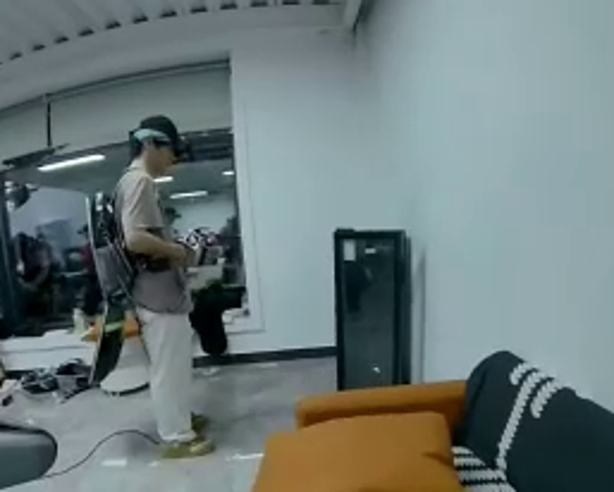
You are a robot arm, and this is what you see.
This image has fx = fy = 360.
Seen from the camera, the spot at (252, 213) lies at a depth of 9.3 feet.
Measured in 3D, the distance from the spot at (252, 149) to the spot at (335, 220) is 2.8 feet.
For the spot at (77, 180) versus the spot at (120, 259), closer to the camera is the spot at (120, 259).
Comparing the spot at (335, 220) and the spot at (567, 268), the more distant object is the spot at (335, 220).
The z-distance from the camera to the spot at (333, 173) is 9.2 feet.
